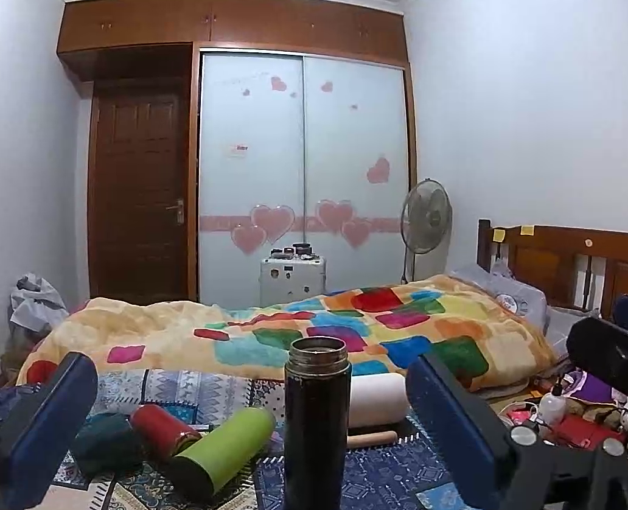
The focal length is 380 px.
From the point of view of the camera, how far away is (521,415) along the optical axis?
2.689 ft

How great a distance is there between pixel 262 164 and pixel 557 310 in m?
1.843

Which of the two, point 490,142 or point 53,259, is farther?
point 53,259

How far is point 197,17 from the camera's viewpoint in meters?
2.039

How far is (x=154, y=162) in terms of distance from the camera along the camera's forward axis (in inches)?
103.72

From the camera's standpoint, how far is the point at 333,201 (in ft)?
7.941

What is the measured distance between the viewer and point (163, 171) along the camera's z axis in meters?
2.659

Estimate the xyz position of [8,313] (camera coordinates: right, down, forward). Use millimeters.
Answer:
(-1524, 314, 1409)

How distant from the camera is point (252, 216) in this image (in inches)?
91.01

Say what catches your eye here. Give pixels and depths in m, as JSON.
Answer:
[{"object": "tall black flask", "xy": [316, 432], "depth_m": 0.309}, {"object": "red cup", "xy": [164, 429], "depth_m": 0.411}, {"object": "colourful blanket", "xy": [313, 325], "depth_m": 1.086}, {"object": "dark green cup", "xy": [106, 441], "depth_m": 0.358}]

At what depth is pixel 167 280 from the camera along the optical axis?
2746 mm

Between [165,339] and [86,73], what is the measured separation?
8.312 feet

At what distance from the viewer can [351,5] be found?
90.29 inches

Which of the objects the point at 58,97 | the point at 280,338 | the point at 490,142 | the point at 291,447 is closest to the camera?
the point at 291,447

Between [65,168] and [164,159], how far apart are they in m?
0.781

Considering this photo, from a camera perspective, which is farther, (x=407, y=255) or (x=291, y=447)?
(x=407, y=255)

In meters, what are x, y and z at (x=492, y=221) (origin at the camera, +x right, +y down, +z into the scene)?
(0.933, -0.164, 1.781)

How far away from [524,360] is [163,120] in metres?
2.795
